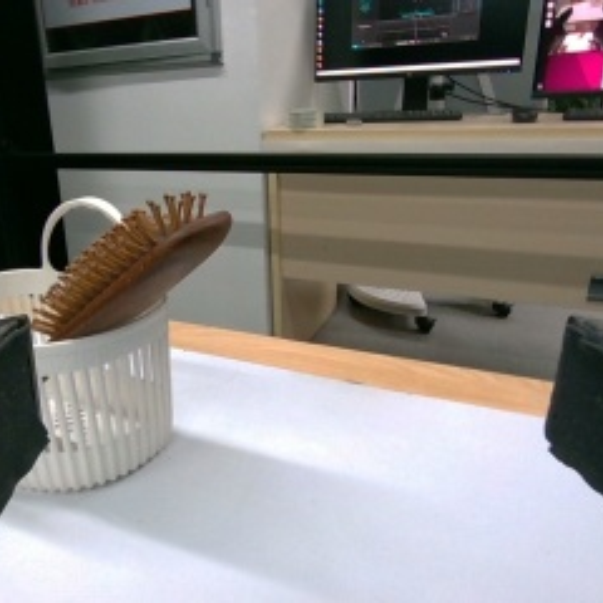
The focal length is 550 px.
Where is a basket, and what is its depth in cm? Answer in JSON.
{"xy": [101, 370], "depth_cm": 29.7}
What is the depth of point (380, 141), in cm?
129.5
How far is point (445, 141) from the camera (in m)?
1.229
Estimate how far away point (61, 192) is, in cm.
180.3
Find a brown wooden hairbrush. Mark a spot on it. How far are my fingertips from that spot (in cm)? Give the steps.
Where the fingertips would meet: pixel (285, 333), depth ~ 11.2 cm
Brown wooden hairbrush: pixel (131, 267), depth ~ 26.3 cm
Forward = object depth - fingertip depth = 26.3 - 11.2 = 15.1 cm
Right of the fingertips ~ -6.2 cm
Down from the fingertips ~ -2.3 cm
Distance = sqrt(forward**2 + right**2 + down**2) = sqrt(15.1**2 + (-6.2)**2 + (-2.3)**2) = 16.5 cm
